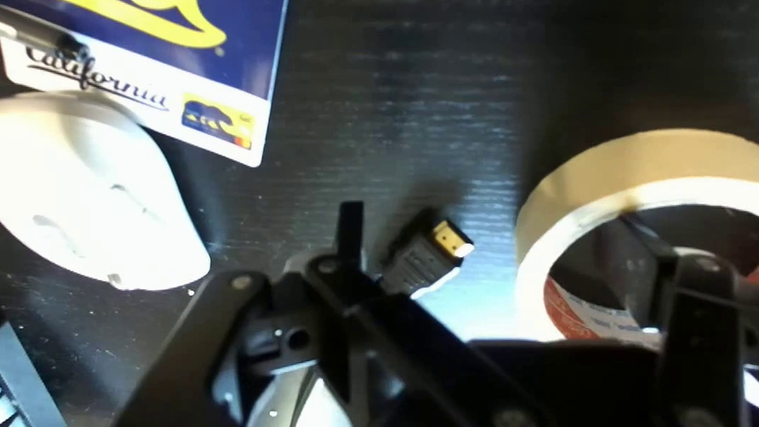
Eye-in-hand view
**Question:** How much jaw opening does the white mouse require? No need to be exact.
**Answer:** Around 64 mm

**Question:** Calculate the distance from the white mouse at pixel (74, 185) to the blue Cal card at pixel (145, 21). No need to be exact.
**Answer:** Around 60 mm

**Question:** Identify whichever of the tape and the white mouse lies farther from the camera.
**Answer:** The white mouse

